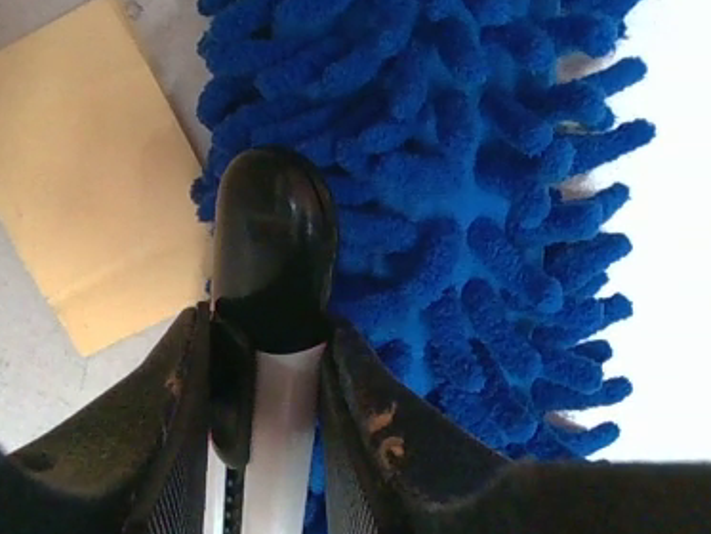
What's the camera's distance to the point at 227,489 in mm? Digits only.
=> 141
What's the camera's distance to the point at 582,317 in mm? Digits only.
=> 163
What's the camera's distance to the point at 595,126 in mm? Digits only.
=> 162
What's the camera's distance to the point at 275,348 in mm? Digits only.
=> 129
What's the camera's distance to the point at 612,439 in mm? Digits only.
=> 182
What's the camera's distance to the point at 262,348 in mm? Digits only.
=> 129
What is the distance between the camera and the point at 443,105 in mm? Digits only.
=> 143
